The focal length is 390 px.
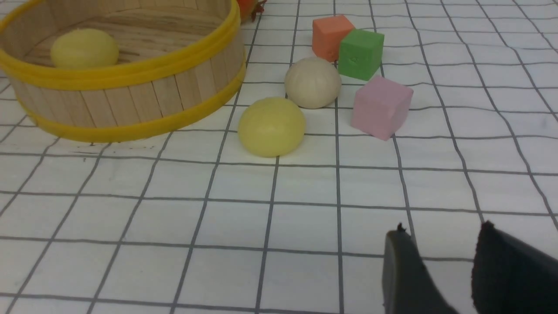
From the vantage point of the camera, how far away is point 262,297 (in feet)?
0.825

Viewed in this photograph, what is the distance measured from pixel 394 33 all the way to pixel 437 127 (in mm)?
186

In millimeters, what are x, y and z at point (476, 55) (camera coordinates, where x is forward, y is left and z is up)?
(445, -211, 122)

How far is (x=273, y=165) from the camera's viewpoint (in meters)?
0.336

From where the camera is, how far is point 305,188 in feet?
1.035

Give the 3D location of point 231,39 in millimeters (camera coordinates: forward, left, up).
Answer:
(374, 53, 118)

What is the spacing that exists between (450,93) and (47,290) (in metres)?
0.381

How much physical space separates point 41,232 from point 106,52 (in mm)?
168

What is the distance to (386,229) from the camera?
0.282 meters

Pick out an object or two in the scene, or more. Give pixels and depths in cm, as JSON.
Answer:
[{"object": "yellow bun", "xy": [271, 126], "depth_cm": 31.9}]

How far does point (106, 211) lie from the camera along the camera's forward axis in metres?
0.311

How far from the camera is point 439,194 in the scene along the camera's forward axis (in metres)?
0.302

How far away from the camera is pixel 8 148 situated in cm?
37.3

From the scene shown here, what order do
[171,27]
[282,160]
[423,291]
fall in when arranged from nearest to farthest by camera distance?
[423,291]
[282,160]
[171,27]

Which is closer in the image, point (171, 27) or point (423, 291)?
point (423, 291)

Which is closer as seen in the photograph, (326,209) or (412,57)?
(326,209)

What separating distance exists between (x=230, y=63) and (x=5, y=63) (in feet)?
0.623

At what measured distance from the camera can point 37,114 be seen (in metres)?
0.364
